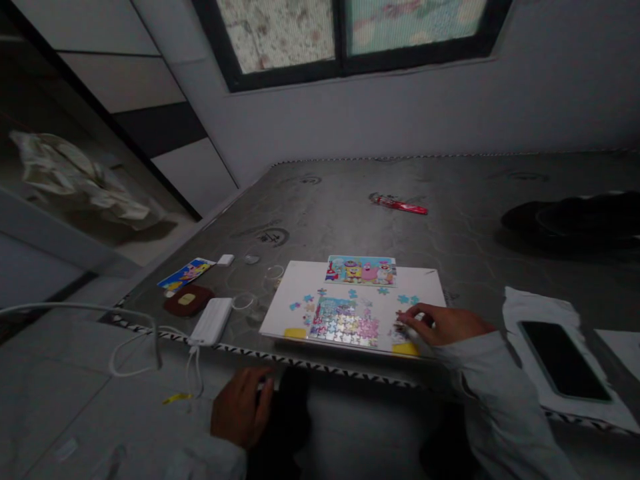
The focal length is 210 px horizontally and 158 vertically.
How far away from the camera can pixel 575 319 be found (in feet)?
1.47

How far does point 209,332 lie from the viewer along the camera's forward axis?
20.05 inches

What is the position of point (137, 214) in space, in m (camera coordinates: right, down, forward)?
(-1.054, -0.195, 1.192)

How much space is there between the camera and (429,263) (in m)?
0.62

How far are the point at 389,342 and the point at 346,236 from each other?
1.593 ft

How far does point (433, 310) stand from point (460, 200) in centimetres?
78.7

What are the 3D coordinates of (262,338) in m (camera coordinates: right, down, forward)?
(-0.144, 0.326, 0.507)

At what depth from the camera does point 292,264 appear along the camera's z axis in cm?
51.9

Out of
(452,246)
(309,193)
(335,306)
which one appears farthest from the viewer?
(309,193)

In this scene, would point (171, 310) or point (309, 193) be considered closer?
point (171, 310)

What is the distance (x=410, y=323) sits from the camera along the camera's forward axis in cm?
30.5

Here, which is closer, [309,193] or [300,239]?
[300,239]

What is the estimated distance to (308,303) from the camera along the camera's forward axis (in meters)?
0.42

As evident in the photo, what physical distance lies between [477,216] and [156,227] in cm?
185.4

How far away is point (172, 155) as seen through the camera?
1172 millimetres

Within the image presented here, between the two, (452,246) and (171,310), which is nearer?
(171,310)

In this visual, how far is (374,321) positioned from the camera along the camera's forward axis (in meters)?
0.38

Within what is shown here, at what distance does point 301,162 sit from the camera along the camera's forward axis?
1.42 metres

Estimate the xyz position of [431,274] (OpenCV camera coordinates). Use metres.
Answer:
(0.240, 0.100, 0.443)

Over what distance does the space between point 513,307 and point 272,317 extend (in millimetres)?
557

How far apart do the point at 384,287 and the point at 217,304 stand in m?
0.45

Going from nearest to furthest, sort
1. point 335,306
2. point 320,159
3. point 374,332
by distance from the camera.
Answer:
point 374,332 → point 335,306 → point 320,159

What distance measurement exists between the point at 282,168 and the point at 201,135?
2.015 ft
